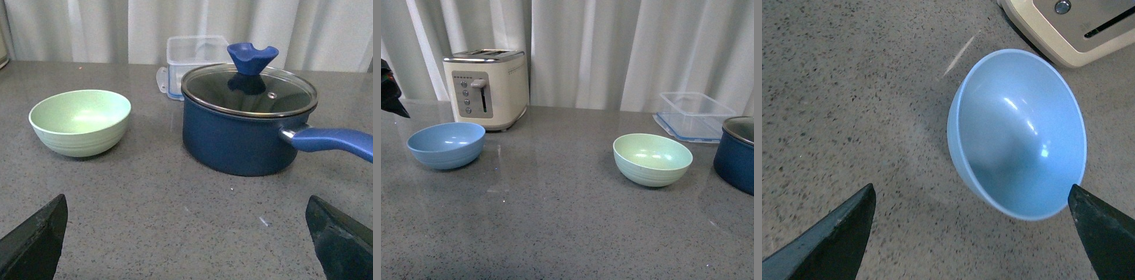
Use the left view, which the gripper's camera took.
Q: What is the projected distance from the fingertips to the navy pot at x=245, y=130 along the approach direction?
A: 8.1in
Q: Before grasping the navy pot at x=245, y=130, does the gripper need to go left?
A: No
